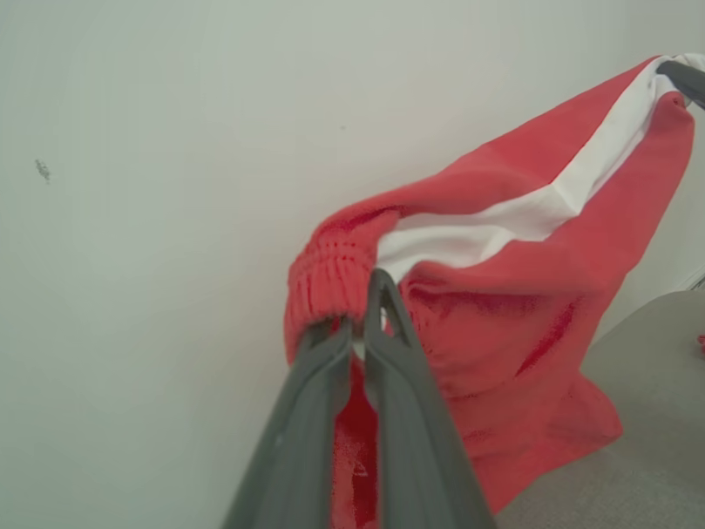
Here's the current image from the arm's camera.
Prompt: For this image, determine the depth of point (179, 187).
Response: 245 millimeters

Prompt: Are the camera and point (328, 98) separated by more than 700 millimeters? (yes/no)
Response: No

Prompt: Say whether point (197, 476) is located less than 200 millimeters from the camera that shot this. (yes/no)
Response: No

Prompt: Depth check: which is nearer the camera, point (154, 77) or point (309, 142)?
Response: Point (154, 77)

Prompt: how far is it point (232, 423) to point (179, 187)
Response: 189 millimeters

Prompt: Tell me the distance from the viewpoint to point (39, 408).
Response: 238 millimeters

Prompt: depth from camera for point (232, 423)
Response: 329 millimeters

Prompt: Say how far point (39, 408) is from point (154, 77).
Response: 197 millimeters

